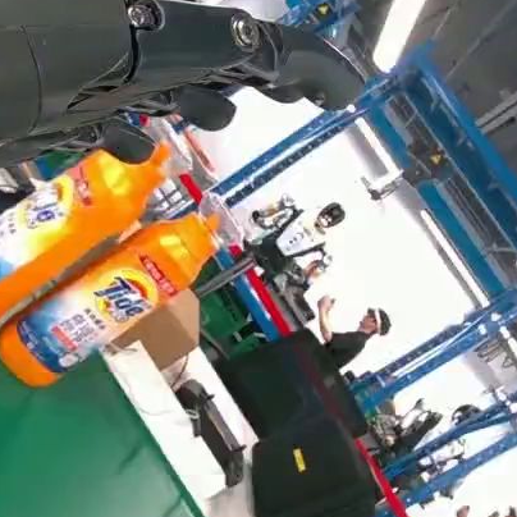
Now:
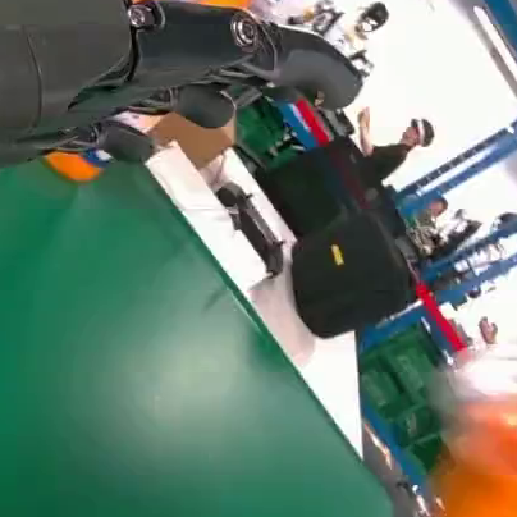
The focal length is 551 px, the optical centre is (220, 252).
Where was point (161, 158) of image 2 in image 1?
[123, 358]
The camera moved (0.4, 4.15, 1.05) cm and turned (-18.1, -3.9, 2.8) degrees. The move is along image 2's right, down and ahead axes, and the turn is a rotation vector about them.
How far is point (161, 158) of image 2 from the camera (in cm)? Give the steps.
Same point in image 1: (123, 358)
Lens distortion: small
Without the rotation = (123, 358) rotated by (18.1, 3.9, -2.8) degrees = (163, 186)
Parallax in y = 186 - 158 = 28 px
Pixels from centre = 186 - 252 = -66 px
Depth = (focal length * move down - pixels from centre * move ahead) / parallax = (551 * 4.15 - (-66) * 1.05) / 28 = (2286.65 - (-69.3)) / 28 = 2355.95 / 28 = 84.1 cm
